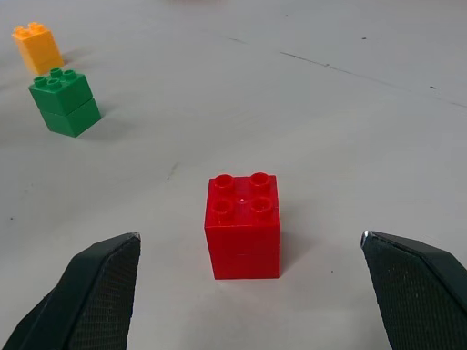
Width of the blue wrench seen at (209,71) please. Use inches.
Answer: I can't find the blue wrench in this picture.
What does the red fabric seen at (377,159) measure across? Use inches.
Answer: I don't see any red fabric in this image.
